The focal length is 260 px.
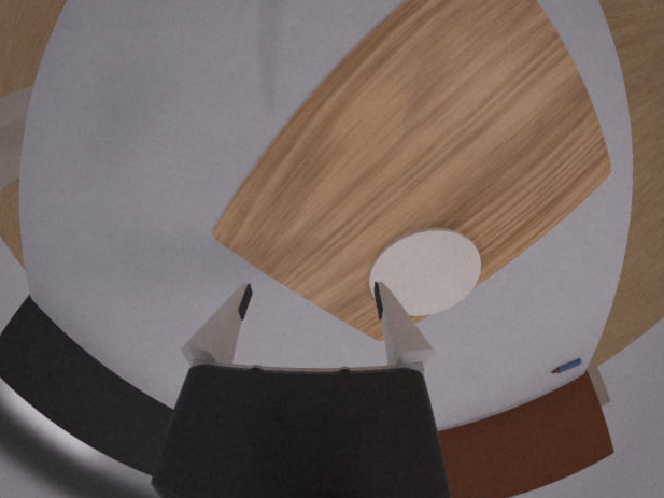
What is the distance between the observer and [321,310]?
0.252 m

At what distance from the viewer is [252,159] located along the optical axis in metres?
0.164

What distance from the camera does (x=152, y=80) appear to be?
0.127 metres

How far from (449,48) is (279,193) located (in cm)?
14.6

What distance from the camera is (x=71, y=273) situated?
10.83 inches

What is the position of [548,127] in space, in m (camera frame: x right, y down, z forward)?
(0.151, -0.084, 0.125)

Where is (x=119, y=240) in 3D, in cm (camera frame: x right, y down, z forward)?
(-22.9, -0.9, 21.9)

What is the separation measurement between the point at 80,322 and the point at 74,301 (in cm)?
10.9

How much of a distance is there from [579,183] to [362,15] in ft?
0.676

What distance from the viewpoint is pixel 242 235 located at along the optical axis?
0.201 metres

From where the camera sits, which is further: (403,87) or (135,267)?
(135,267)

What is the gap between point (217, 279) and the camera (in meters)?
0.238

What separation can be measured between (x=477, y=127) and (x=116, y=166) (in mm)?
282

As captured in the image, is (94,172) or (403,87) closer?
(403,87)

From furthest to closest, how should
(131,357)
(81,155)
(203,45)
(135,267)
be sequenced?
(131,357) → (135,267) → (81,155) → (203,45)

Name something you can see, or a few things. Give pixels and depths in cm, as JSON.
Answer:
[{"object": "marker", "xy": [566, 366], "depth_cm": 32.6}, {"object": "coaster", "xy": [427, 269], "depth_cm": 20.4}]

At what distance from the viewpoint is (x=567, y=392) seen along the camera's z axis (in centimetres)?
39.2

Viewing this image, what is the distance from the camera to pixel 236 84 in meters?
0.133
